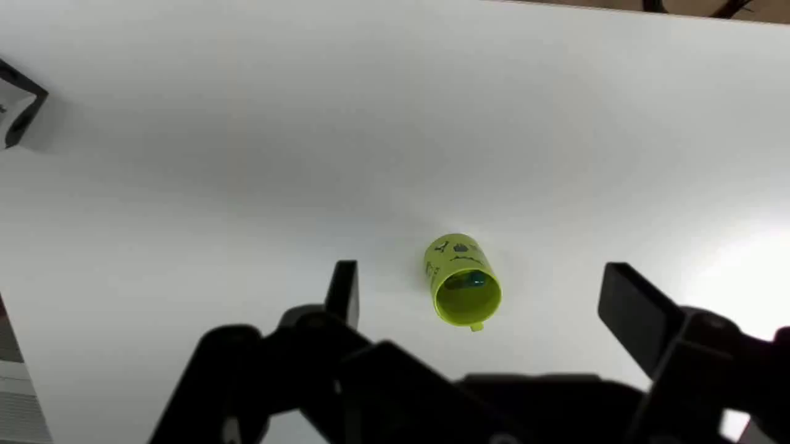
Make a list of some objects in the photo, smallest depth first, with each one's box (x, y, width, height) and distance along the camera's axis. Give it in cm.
- teal object: [444, 270, 42, 20]; 56.8 cm
- green cup: [423, 234, 78, 97]; 60.0 cm

